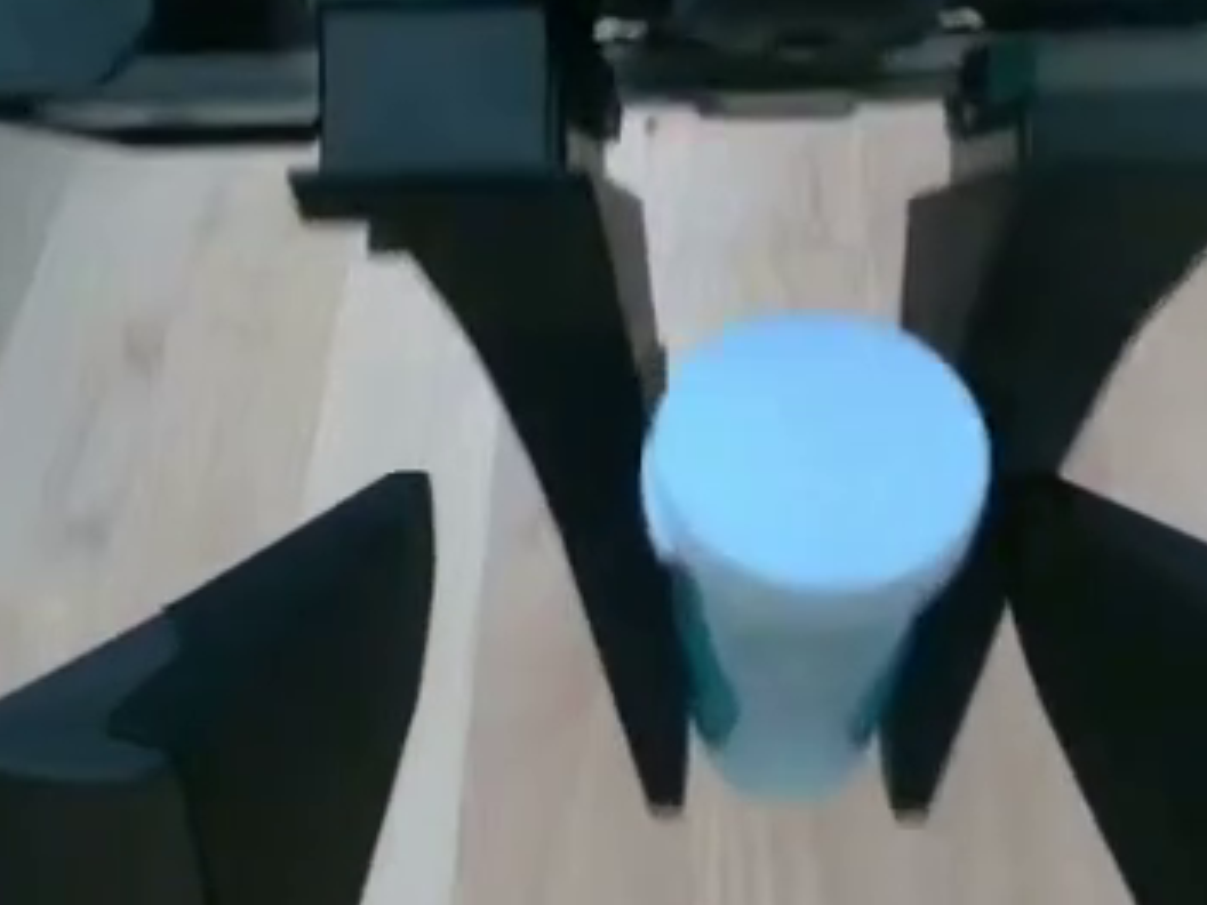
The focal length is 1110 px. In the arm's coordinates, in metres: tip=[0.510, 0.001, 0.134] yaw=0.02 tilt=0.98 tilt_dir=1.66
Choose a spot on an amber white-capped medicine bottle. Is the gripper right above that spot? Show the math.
Amber white-capped medicine bottle: pixel (814, 447)
Going straight down, the gripper lands at: (726, 527)
Gap right in the image ~ 0.008 m
Gap up in the image ~ -0.004 m
Image right, in the arm's axes = (cos(yaw), sin(yaw)) = (cos(0.02), sin(0.02)) = (1.000, 0.020)
Image up, in the arm's axes = (-sin(yaw), cos(yaw)) = (-0.020, 1.000)
Move = gap right * image right + gap up * image up = 0.008 * (1.000, 0.020) + (-0.004) * (-0.020, 1.000) = (0.008, -0.004) m
Target = tip + move = (0.510, 0.001) + (0.008, -0.004) = (0.518, -0.003) m
Distance to move = sqrt(0.008**2 + (-0.004)**2) = 0.009 m
Lined up (within 0.02 m)? 0.009 < 0.02, so yes
